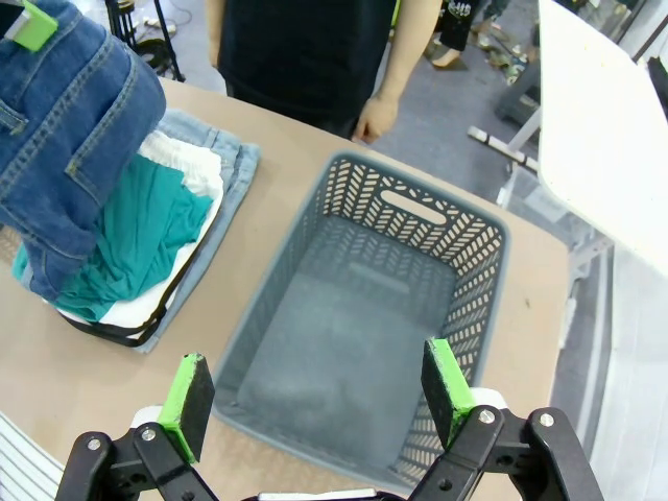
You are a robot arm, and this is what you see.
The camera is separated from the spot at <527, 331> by 49.3cm.
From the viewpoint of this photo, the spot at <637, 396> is 113.4cm away.
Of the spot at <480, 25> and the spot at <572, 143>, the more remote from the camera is the spot at <480, 25>.
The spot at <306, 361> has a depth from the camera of 43.1cm.
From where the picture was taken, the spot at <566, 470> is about 7.1cm away.
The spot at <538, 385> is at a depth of 46.1cm.
